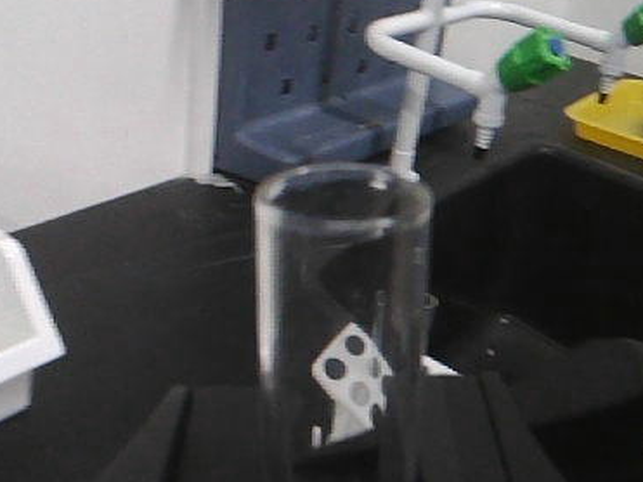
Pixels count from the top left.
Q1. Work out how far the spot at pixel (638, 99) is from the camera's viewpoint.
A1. 123.9 cm

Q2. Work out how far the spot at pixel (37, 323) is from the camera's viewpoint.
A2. 54.7 cm

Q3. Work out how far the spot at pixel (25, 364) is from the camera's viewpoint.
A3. 53.7 cm

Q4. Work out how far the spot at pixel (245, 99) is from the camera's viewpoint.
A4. 90.5 cm

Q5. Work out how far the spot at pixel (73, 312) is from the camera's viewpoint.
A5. 68.7 cm

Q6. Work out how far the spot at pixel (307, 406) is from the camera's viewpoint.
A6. 9.9 cm

